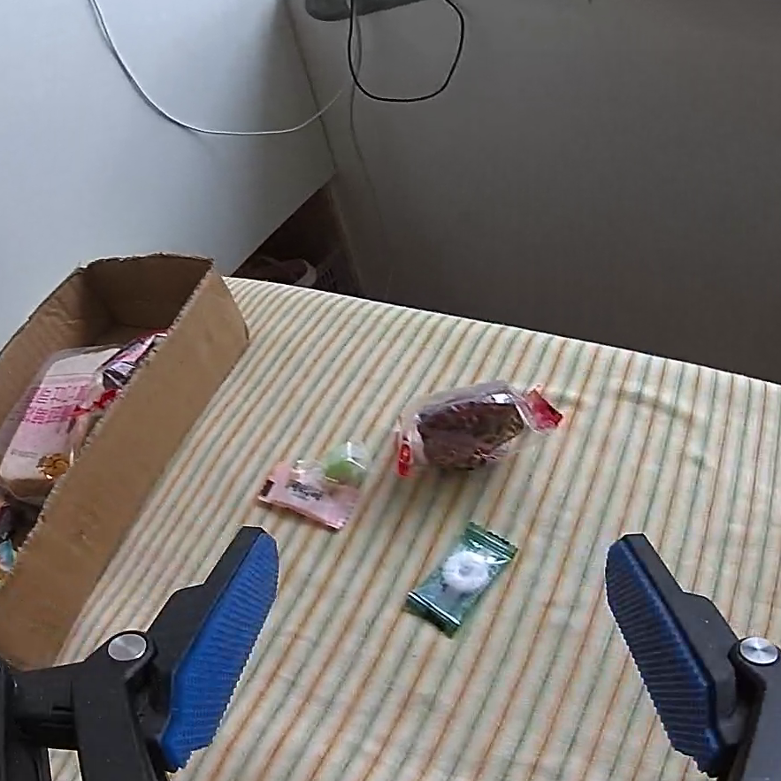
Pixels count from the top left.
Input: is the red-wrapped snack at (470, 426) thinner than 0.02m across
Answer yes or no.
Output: no
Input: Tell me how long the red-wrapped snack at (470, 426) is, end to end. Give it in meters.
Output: Around 0.069m, longest side.
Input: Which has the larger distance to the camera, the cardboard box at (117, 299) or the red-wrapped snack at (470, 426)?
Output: The cardboard box is further away.
